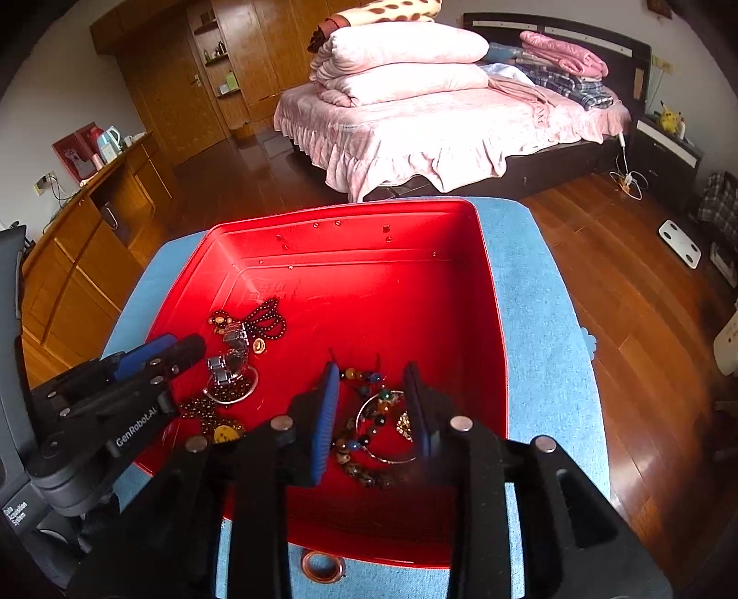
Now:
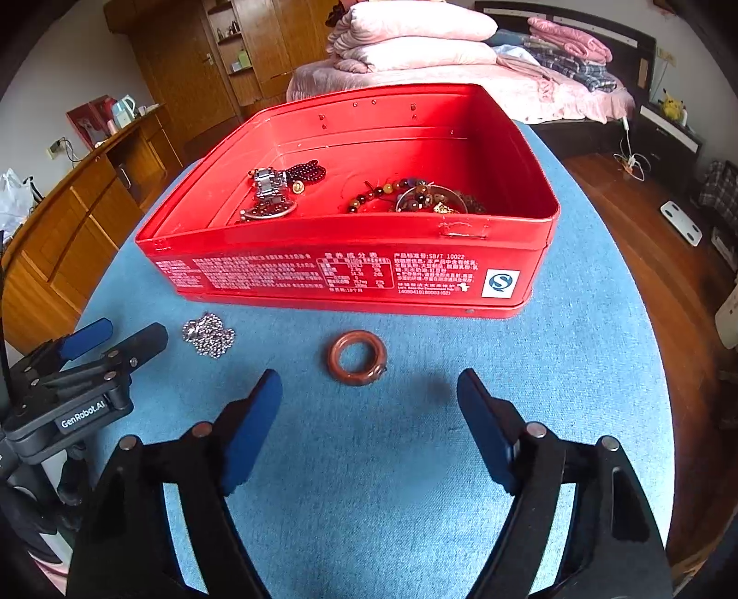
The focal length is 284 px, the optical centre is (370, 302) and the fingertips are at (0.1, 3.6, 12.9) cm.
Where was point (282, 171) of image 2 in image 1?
[241, 320]
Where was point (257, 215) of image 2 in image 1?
[218, 398]
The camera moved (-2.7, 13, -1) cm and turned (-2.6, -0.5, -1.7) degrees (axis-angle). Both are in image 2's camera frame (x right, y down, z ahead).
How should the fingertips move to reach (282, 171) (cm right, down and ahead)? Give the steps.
Match in image 1: (241, 320)
Lens distortion: too large to triangulate
Depth by eye ≈ 24.9 cm
Right of the camera ≈ -8.6 cm
Down from the camera ≈ -12.9 cm
Offset = (right, down, depth) - fingertips = (-8.6, -12.9, 24.9) - (0.1, 3.6, 12.9) = (-8.7, -16.5, 12.0) cm
Between the fingers? no
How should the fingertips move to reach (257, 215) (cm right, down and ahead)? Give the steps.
Match in image 1: (218, 398)
Lens distortion: too large to triangulate
Depth by eye ≈ 20.4 cm
Right of the camera ≈ -8.9 cm
Down from the camera ≈ -6.8 cm
Offset = (right, down, depth) - fingertips = (-8.9, -6.8, 20.4) - (0.1, 3.6, 12.9) = (-9.0, -10.4, 7.5) cm
Between the fingers? no
